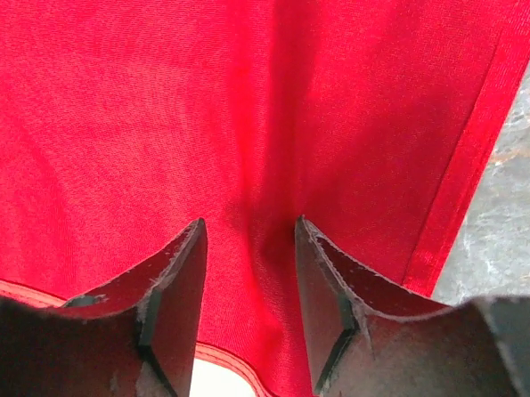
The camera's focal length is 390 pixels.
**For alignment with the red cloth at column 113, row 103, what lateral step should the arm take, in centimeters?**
left by 5.8

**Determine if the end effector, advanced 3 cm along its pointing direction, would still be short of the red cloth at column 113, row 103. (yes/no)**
yes

